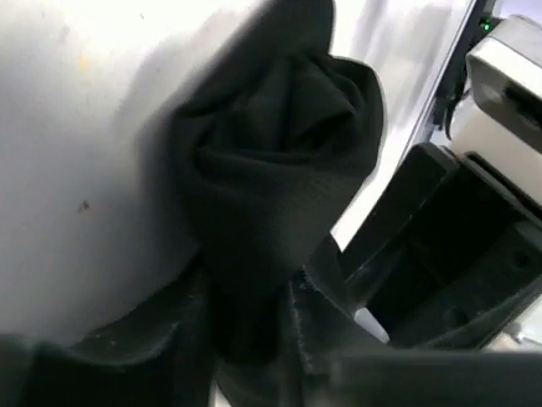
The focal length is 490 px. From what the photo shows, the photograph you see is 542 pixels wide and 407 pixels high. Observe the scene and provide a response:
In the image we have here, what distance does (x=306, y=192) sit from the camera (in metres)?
0.122

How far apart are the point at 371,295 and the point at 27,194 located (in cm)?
17.2

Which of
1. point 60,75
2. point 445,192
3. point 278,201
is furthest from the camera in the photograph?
point 445,192

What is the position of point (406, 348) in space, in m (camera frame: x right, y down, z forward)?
(0.055, 0.058, 0.196)

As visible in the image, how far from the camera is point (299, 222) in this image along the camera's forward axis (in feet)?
0.399

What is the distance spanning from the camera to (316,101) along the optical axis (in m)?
0.137

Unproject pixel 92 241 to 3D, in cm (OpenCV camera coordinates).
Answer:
(-3.9, 0.8, 10.5)

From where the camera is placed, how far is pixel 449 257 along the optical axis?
8.34 inches

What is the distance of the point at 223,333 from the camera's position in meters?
0.125

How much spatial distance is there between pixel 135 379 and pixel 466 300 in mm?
170

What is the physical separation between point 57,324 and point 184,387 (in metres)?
0.043

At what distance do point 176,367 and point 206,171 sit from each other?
59 mm

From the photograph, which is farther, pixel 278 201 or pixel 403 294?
pixel 403 294

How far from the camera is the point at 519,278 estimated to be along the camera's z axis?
0.182m

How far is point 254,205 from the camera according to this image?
11.6 centimetres

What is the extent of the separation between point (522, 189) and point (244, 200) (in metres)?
0.139

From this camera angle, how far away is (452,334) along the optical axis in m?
0.190

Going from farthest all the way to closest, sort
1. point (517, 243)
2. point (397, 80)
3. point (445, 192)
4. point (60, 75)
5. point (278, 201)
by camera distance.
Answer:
point (397, 80)
point (445, 192)
point (517, 243)
point (278, 201)
point (60, 75)

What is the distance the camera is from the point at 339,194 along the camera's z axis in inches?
5.08

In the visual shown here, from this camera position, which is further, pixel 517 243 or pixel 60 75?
pixel 517 243

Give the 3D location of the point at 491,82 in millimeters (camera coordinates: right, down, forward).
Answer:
(79, -43, 173)

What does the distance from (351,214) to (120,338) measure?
0.829 feet

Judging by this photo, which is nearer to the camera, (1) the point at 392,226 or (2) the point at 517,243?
(2) the point at 517,243
